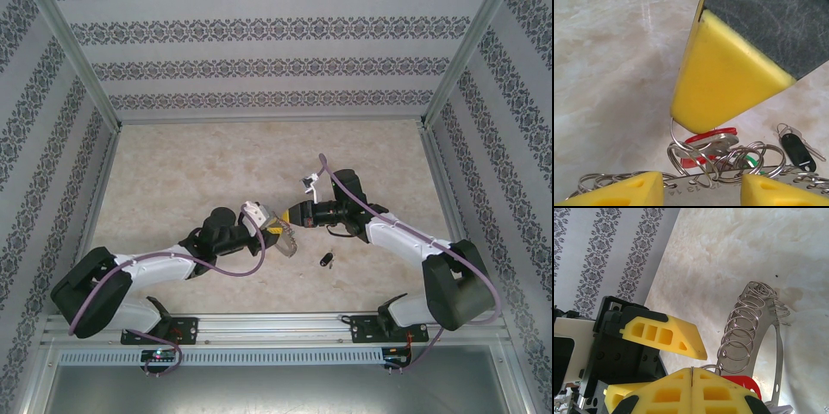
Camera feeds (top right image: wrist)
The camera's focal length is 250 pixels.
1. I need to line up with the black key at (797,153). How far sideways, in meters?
Right 0.10 m.
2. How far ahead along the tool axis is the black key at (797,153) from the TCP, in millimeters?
~136 mm.
